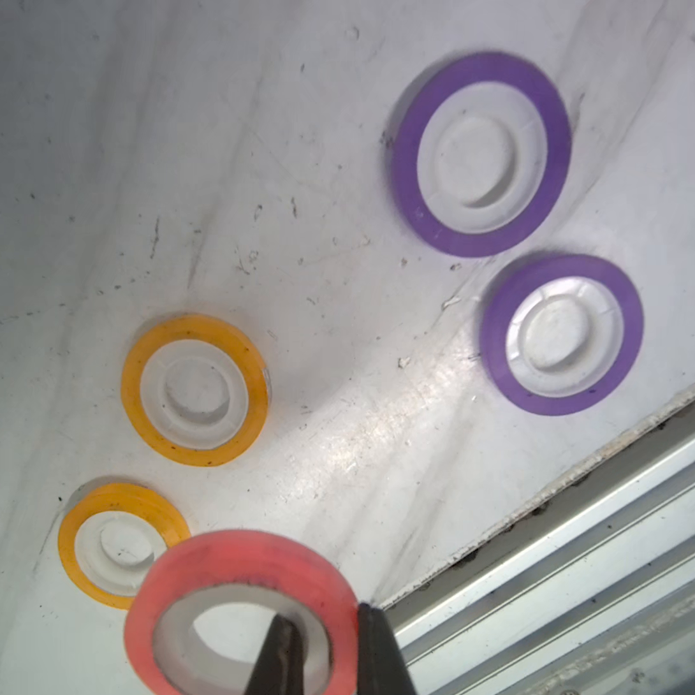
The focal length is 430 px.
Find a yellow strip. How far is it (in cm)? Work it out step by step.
Location: (187, 328)
Opposite edges: (142, 335), (251, 444)
Apparent size = sqrt((251 - 142)**2 + (444 - 335)**2) = 154 px
Real size ~ 5.4 cm
Distance from the camera = focal length * real size / apparent size = 430 * 5.4 / 154 = 15.1 cm
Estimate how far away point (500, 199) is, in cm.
13.7
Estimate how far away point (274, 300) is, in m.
0.15
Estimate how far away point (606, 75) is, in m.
0.13
